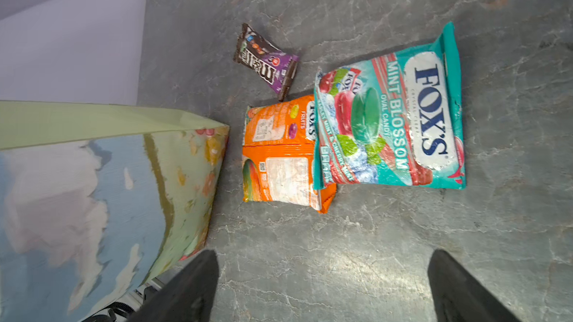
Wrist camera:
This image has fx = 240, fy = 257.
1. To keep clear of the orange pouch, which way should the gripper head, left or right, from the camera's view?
right
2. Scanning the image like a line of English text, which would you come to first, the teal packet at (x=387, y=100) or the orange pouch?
the orange pouch
